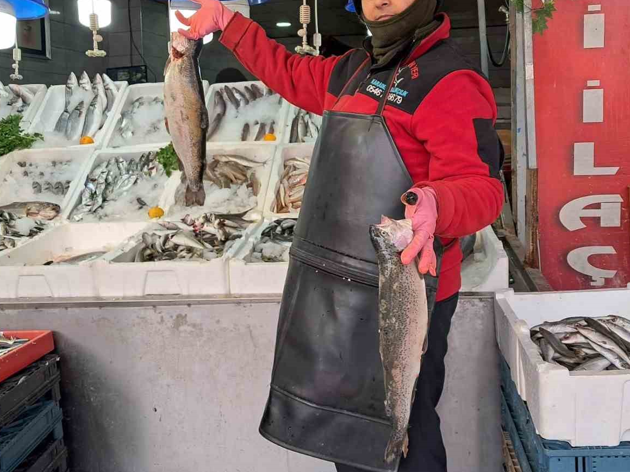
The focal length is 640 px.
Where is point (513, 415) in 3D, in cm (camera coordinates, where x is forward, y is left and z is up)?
(264, -83, -75)

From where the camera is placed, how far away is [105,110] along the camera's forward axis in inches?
218

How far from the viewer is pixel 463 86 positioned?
2027 mm

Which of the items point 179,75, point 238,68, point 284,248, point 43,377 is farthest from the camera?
point 238,68

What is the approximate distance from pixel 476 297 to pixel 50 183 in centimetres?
349

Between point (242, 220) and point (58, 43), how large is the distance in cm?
911

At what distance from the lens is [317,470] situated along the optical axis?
3.19m

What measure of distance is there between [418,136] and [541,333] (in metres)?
1.00

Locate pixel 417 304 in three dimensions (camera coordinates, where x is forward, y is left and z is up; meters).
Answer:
(1.70, -0.28, -0.18)

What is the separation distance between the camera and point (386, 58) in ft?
7.11

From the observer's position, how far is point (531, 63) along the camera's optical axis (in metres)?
3.73

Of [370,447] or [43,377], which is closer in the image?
[370,447]

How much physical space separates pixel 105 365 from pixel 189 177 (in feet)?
3.98

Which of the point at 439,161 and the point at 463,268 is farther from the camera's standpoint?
the point at 463,268

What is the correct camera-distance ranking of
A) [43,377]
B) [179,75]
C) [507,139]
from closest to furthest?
[179,75], [43,377], [507,139]

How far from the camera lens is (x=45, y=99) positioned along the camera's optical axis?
5.63 m

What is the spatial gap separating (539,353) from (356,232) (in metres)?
0.75

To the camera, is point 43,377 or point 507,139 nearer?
point 43,377

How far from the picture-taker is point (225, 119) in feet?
17.2

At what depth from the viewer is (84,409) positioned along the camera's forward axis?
10.8 ft

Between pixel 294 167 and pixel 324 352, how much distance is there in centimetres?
258

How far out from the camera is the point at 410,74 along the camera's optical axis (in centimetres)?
209

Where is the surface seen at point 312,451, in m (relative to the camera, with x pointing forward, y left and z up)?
(2.21, 0.01, -0.75)
